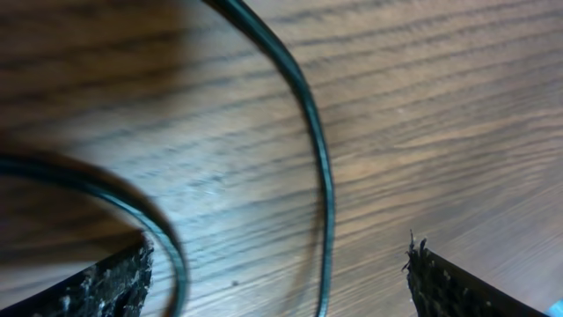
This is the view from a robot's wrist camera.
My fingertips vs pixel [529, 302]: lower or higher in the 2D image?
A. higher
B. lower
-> A. higher
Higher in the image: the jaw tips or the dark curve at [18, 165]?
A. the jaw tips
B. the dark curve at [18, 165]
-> B. the dark curve at [18, 165]
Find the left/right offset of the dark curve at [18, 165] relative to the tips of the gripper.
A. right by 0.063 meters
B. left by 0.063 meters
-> B. left by 0.063 meters
